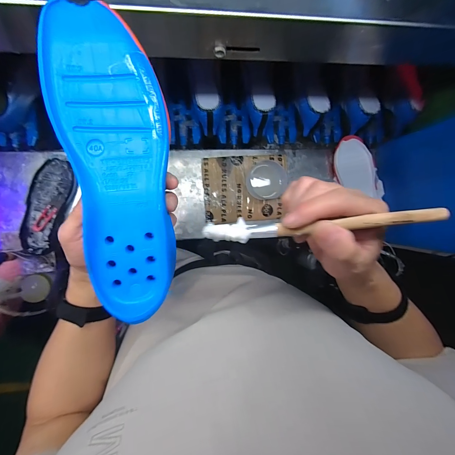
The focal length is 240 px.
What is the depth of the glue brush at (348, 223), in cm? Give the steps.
Edges: (202, 232), (448, 218)
True size across the view ≈ 19.7 cm
Size in pixels = √((448 − 202)² + (232 − 218)²) = 246 px
Depth = focal length × true size ÷ size in pixels = 240 × 19.7 ÷ 246 = 19.2 cm
